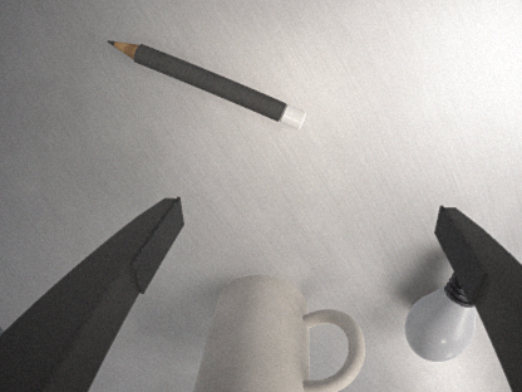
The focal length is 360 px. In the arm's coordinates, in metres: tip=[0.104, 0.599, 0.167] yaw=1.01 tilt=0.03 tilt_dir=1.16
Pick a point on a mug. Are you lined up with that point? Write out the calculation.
Mug: at (265, 363)
Where the gripper would land: (306, 131)
Offset right in the picture: about -0.020 m
Offset up in the picture: about -0.104 m
Picture right, in the arm's axes = (cos(yaw), sin(yaw)) = (cos(1.01), sin(1.01)) = (0.532, 0.847)
Picture up, in the arm's axes = (-sin(yaw), cos(yaw)) = (-0.847, 0.532)
Move = offset right * picture right + offset up * picture up = -0.020 * (0.532, 0.847) + (-0.104) * (-0.847, 0.532) = (0.077, -0.072) m
New position = tip + move = (0.104, 0.599) + (0.077, -0.072) = (0.181, 0.527) m
Length of the move = sqrt(0.077^2 + (-0.072)^2) = 0.105 m
Lined up (within 0.02 m)? 0.105 >= 0.02, so no
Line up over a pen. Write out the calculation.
Pen: at (214, 83)
Where the gripper would land: (306, 131)
Offset right in the picture: about -0.049 m
Offset up in the picture: about 0.029 m
Picture right, in the arm's axes = (cos(yaw), sin(yaw)) = (cos(1.01), sin(1.01)) = (0.532, 0.847)
Picture up, in the arm's axes = (-sin(yaw), cos(yaw)) = (-0.847, 0.532)
Move = offset right * picture right + offset up * picture up = -0.049 * (0.532, 0.847) + 0.029 * (-0.847, 0.532) = (-0.051, -0.026) m
New position = tip + move = (0.104, 0.599) + (-0.051, -0.026) = (0.053, 0.573) m
Length of the move = sqrt((-0.051)^2 + (-0.026)^2) = 0.057 m
Already lined up (within 0.02 m)? 0.057 >= 0.02, so no
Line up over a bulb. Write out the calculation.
Bulb: at (440, 323)
Where the gripper would land: (306, 131)
Offset right in the picture: about 0.088 m
Offset up in the picture: about -0.112 m
Picture right, in the arm's axes = (cos(yaw), sin(yaw)) = (cos(1.01), sin(1.01)) = (0.532, 0.847)
Picture up, in the arm's axes = (-sin(yaw), cos(yaw)) = (-0.847, 0.532)
Move = offset right * picture right + offset up * picture up = 0.088 * (0.532, 0.847) + (-0.112) * (-0.847, 0.532) = (0.142, 0.015) m
New position = tip + move = (0.104, 0.599) + (0.142, 0.015) = (0.246, 0.614) m
Length of the move = sqrt(0.142^2 + 0.015^2) = 0.143 m
Already lined up (within 0.02 m)? 0.143 >= 0.02, so no
